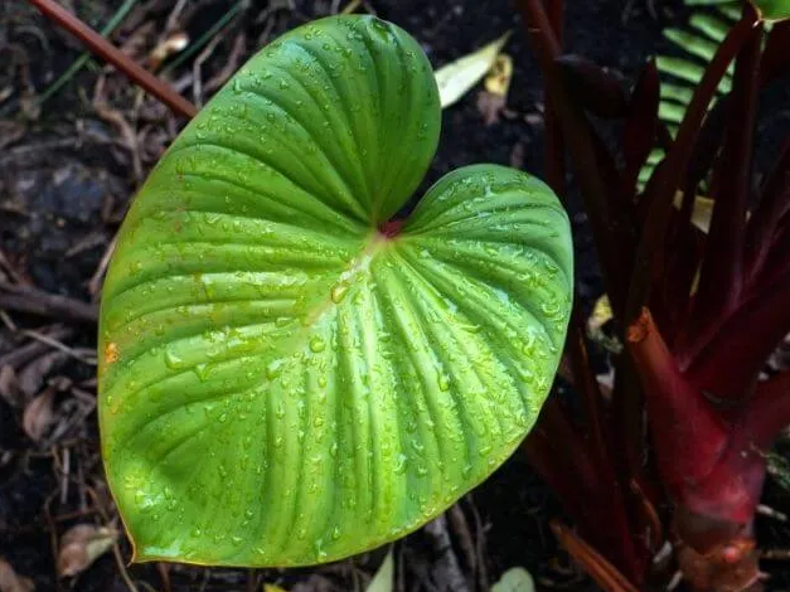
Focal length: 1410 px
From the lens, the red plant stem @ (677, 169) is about 0.575 m away.
